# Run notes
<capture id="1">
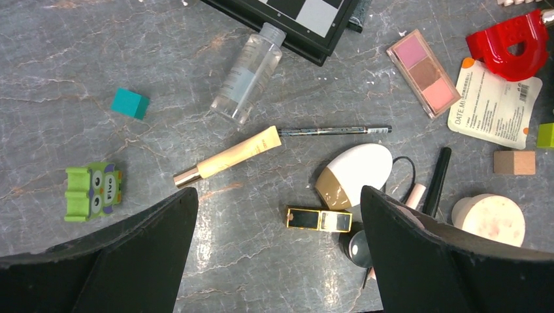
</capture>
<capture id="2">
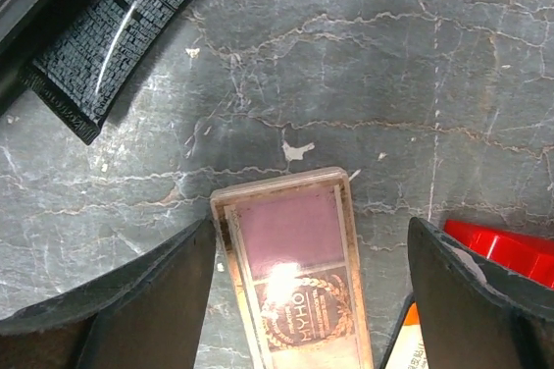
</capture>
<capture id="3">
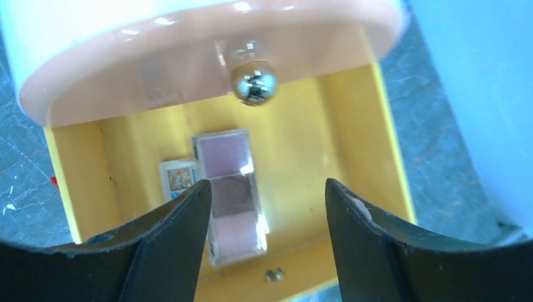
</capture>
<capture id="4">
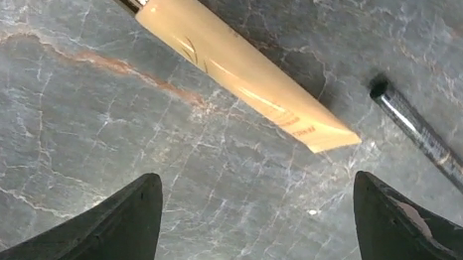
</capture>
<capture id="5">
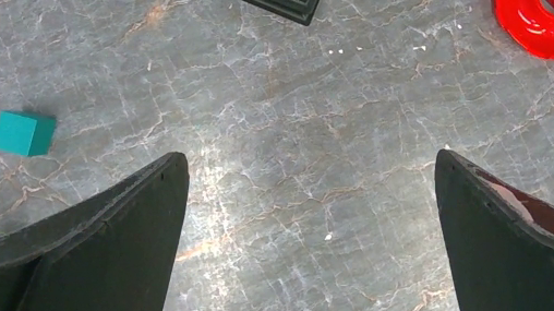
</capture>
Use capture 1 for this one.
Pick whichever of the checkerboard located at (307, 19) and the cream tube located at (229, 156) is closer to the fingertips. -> Go with the cream tube.
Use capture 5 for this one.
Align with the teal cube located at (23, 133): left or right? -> Left, no doubt.
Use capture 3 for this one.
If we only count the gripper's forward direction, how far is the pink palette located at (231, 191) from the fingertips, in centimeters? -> 3.4 cm.
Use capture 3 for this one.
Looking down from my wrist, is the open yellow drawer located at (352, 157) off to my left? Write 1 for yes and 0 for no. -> 0
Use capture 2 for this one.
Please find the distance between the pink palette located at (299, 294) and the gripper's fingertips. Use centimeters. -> My estimate: 2.7 cm.
